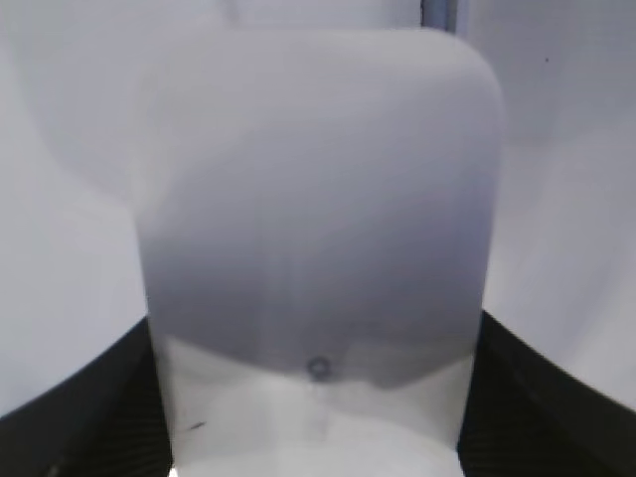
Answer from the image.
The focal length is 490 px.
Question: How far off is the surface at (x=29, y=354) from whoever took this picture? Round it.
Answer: 22 cm

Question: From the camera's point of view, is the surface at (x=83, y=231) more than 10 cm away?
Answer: Yep

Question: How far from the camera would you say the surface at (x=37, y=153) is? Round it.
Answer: 20 cm

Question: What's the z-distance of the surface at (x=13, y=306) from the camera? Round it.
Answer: 22 cm

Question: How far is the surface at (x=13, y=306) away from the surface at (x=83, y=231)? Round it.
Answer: 5 cm

